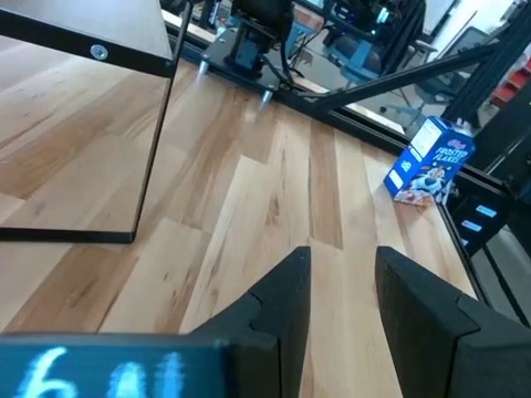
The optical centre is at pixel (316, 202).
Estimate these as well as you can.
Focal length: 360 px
Question: The black frame bar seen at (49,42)'s position minus the fingertip position, in camera axes x right, y down, z forward, units of cm: what is it?
Answer: (-13.3, -9.3, 5.4)

